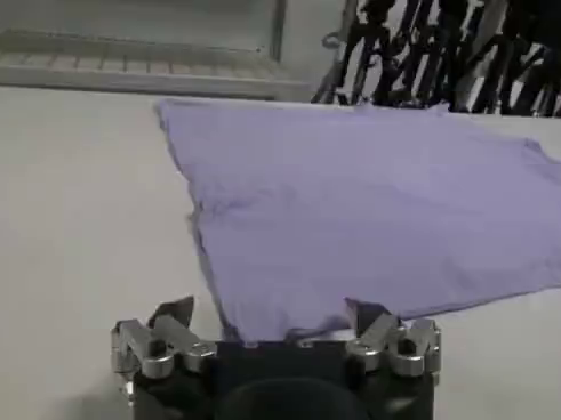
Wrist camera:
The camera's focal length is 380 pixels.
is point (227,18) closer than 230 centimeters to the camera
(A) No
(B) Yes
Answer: B
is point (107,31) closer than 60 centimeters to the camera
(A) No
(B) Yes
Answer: A
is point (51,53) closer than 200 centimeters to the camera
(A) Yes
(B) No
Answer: A
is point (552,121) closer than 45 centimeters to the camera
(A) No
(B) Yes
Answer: A
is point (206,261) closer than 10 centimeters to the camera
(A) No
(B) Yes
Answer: A
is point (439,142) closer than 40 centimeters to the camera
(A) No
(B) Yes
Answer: A
